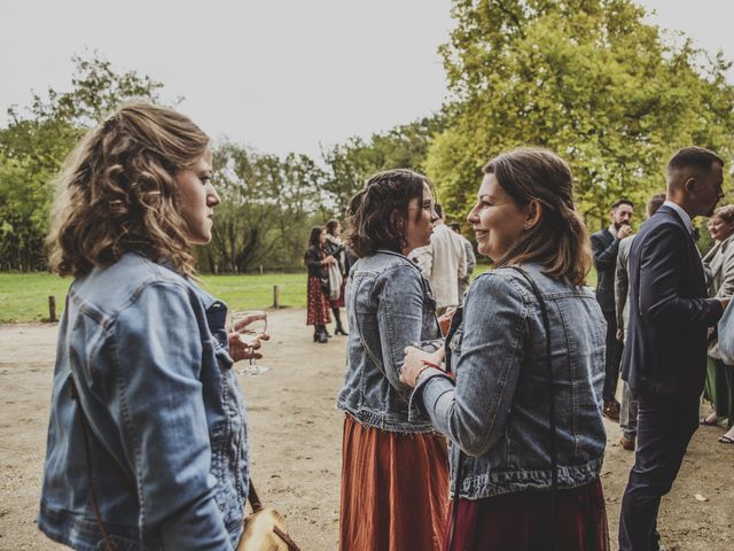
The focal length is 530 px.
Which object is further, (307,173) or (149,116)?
(307,173)

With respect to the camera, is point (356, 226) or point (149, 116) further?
point (356, 226)

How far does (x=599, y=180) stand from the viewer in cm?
1545

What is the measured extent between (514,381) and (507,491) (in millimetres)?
362

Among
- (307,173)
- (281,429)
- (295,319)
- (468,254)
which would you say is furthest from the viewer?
(307,173)

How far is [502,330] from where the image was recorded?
1.50m

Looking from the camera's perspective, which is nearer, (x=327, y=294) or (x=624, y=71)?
(x=327, y=294)

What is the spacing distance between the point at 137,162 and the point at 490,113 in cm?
1627

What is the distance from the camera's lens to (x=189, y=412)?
116 cm

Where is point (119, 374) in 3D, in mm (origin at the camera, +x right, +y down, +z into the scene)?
(-530, 213, 1132)

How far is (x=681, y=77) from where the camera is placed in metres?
16.9

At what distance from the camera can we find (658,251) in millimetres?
2906

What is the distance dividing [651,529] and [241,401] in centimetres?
270

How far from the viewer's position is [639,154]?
51.2ft

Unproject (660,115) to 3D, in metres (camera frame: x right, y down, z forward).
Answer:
(8.94, -4.88, 16.09)

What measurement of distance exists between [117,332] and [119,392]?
13cm

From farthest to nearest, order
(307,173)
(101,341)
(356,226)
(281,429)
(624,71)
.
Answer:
(307,173) → (624,71) → (281,429) → (356,226) → (101,341)

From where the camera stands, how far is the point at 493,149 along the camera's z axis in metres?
17.0

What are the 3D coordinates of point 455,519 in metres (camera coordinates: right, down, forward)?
(0.29, 0.80, 1.73)

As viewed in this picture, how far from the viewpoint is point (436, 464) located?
2.50 metres

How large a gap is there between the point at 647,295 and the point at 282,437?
3763mm

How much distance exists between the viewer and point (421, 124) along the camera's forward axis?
46375 millimetres

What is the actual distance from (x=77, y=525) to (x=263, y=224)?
3854 centimetres
